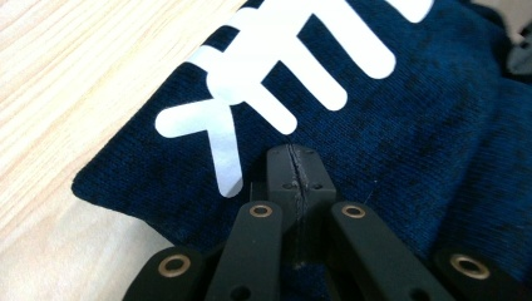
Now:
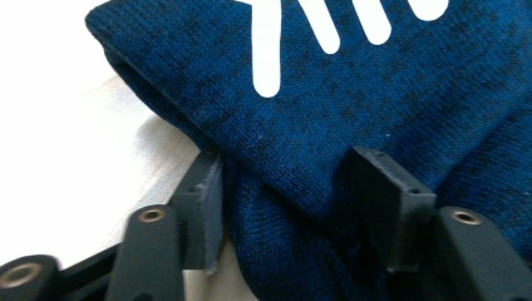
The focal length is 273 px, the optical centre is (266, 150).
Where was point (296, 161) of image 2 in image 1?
hidden
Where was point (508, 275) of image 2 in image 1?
on the gripper
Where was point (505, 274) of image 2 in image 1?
on the gripper
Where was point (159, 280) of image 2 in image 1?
on the gripper
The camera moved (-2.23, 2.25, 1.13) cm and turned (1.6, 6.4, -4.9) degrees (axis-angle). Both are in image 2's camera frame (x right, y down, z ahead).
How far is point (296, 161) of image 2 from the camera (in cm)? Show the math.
Same point in image 1: hidden, so can't triangulate
Depth: about 8.9 cm
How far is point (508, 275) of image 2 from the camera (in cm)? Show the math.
Same point in image 1: it moves with the camera, so can't triangulate
Depth: about 4.9 cm
